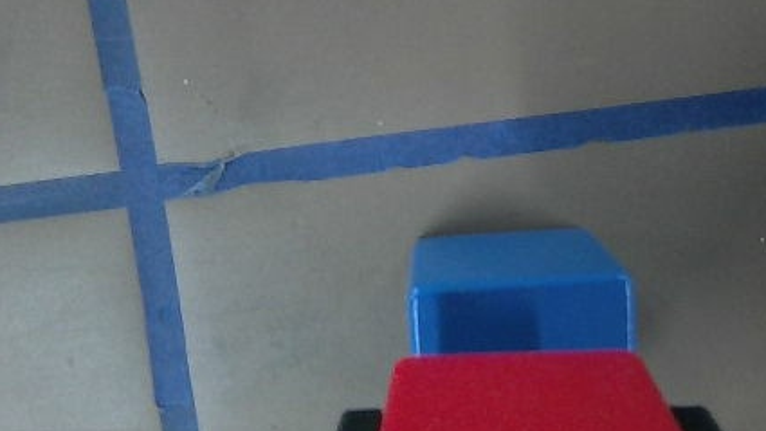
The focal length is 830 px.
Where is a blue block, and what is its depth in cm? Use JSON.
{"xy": [536, 287], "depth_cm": 18.3}
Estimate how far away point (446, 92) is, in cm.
22.5
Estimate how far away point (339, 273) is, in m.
0.230
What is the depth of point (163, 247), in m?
0.228
